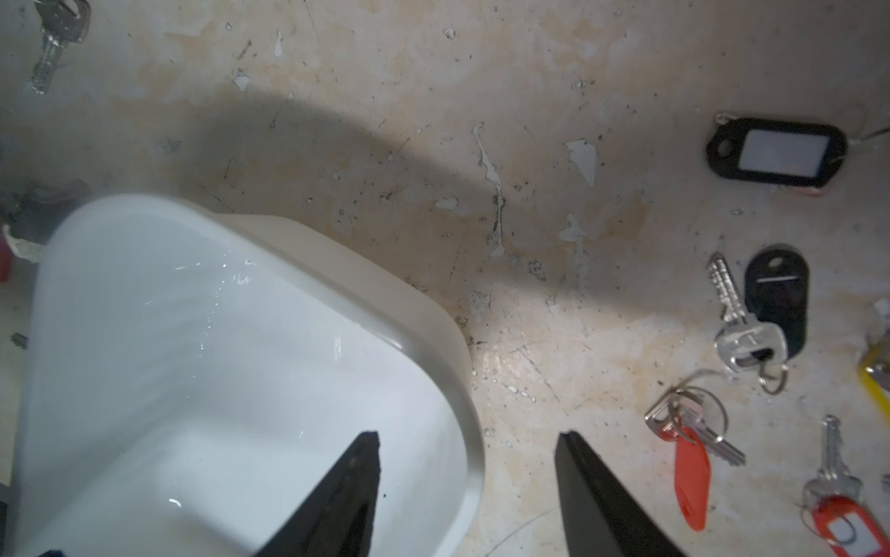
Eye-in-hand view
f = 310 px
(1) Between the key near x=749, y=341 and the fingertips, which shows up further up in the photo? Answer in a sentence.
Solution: In the photo, the key near x=749, y=341 appears further up.
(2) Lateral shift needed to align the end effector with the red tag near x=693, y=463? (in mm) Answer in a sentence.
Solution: The left/right displacement of the red tag near x=693, y=463 relative to the tool tip is 117 mm to the right.
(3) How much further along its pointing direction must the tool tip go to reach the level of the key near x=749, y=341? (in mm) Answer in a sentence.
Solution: In the gripper's forward direction, the gap from the tips to the key near x=749, y=341 measures 51 mm.
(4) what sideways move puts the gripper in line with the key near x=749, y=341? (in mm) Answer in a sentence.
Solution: The left-right offset of the key near x=749, y=341 with respect to the end effector is 130 mm to the right.
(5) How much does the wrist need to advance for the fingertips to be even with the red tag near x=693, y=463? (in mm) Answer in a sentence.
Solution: Along where the gripper points, the separation between its tips and the red tag near x=693, y=463 is 39 mm.
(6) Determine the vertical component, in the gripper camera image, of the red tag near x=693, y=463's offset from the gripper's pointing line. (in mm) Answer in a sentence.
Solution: Looking through the wrist camera, the vertical separation between the gripper's forward line and the red tag near x=693, y=463 is 63 mm down.
